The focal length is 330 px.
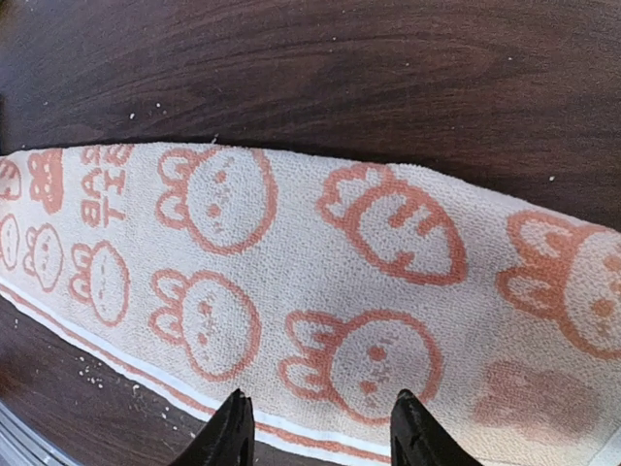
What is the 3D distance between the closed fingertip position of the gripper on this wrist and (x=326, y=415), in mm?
37

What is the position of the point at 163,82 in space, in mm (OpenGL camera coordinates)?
(-86, 84, -160)

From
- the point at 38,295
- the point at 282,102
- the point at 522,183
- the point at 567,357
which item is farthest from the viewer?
the point at 38,295

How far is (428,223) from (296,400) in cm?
8.9

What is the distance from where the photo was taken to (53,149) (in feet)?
0.598

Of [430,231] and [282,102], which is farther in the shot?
[282,102]

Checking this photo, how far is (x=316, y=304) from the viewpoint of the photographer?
0.414ft

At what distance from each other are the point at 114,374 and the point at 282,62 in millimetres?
207

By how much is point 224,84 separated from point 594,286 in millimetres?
178

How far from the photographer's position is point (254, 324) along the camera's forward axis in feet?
0.437

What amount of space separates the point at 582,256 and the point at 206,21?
209 mm

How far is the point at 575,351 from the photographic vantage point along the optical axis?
0.086 meters

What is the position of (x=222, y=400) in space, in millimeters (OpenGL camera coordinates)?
(-43, -79, -135)

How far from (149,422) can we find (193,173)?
6.03 inches

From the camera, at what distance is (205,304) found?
14.1cm

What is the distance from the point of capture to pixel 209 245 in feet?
0.458

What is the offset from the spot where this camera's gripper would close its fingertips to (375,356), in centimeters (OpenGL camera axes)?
(2.1, 0.7, -2.6)

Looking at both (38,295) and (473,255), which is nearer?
(473,255)

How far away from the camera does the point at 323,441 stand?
125 mm

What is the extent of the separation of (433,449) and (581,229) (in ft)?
0.277

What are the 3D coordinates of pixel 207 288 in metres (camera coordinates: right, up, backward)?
(-0.048, -0.026, -0.140)

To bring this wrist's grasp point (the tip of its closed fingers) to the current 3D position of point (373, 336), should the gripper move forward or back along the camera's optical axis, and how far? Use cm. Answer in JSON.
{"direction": "forward", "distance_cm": 2.7}

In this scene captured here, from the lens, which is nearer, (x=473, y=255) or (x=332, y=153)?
(x=473, y=255)

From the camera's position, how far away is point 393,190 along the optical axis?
4.56 inches

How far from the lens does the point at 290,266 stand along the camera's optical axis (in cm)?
13.0

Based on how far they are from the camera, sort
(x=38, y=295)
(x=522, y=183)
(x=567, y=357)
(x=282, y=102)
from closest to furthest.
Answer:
1. (x=567, y=357)
2. (x=522, y=183)
3. (x=282, y=102)
4. (x=38, y=295)

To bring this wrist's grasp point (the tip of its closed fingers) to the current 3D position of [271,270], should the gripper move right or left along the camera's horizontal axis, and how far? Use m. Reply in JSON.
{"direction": "left", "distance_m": 0.019}
